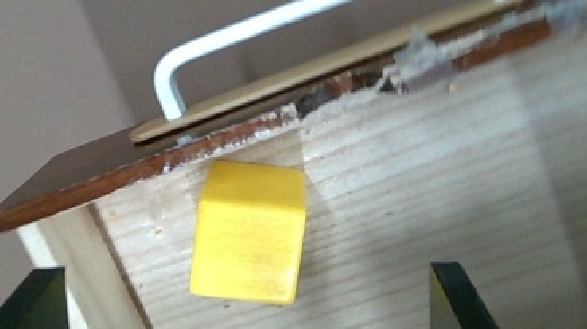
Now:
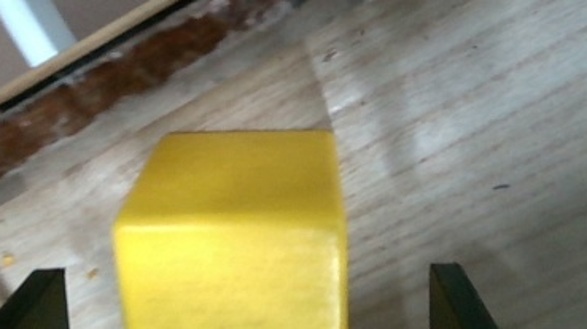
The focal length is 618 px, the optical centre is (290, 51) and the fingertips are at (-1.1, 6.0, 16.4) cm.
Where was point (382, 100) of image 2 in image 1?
[332, 158]
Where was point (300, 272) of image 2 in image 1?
[281, 234]
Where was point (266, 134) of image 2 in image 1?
[269, 167]
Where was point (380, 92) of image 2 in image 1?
[332, 154]
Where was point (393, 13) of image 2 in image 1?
[344, 116]
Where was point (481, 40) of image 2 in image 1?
[387, 134]
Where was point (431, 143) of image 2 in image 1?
[355, 184]
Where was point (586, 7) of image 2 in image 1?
[442, 125]
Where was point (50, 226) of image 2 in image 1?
[140, 201]
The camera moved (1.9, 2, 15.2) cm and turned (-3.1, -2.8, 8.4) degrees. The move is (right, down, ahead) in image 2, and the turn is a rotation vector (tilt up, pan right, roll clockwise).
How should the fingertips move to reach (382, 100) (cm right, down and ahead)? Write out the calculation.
In image 1: (332, 158)
Lens distortion: small
With the camera's turn undone = (332, 158) rotated by (3.1, 2.8, -8.4) degrees = (375, 115)
Disparity in y = 115 − 100 = 15 px
Pixels from centre = 115 − 51 = 64 px
Depth = (focal length × move down − pixels from centre × move ahead) ÷ disparity = (618 × 2 − 64 × 15.2) ÷ 15 = (1236 − 972.8) ÷ 15 = 263.2 ÷ 15 = 17.5 cm
Right of the camera = (x − centre x) × depth ÷ focal length = (382 − 290) × 17.5 ÷ 618 = 2.6 cm
Down from the camera = (y − centre y) × depth ÷ focal length = (100 − 51) × 17.5 ÷ 618 = 1.4 cm
From the fingertips = (right, down, depth) − fingertips = (2.6, 1.4, 17.5) − (-1.1, 6.0, 16.4) = (3.7, -4.6, 1.1) cm
Would closing now pinch that exact spot? no
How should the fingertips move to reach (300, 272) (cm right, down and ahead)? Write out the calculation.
In image 1: (281, 234)
Lens distortion: small
With the camera's turn undone = (281, 234) rotated by (3.1, 2.8, -8.4) degrees = (335, 196)
Disparity in y = 196 − 272 = -76 px
Pixels from centre = 196 − 51 = 145 px
Depth = (focal length × move down − pixels from centre × move ahead) ÷ disparity = (618 × 2 − 145 × 15.2) ÷ (-76) = (1236 − 2204) ÷ (-76) = -968 ÷ (-76) = 12.7 cm
Right of the camera = (x − centre x) × depth ÷ focal length = (300 − 290) × 12.7 ÷ 618 = 0.2 cm
Down from the camera = (y − centre y) × depth ÷ focal length = (272 − 51) × 12.7 ÷ 618 = 4.5 cm
From the fingertips = (right, down, depth) − fingertips = (0.2, 4.5, 12.7) − (-1.1, 6.0, 16.4) = (1.3, -1.5, -3.7) cm
Would closing now pinch that exact spot? no
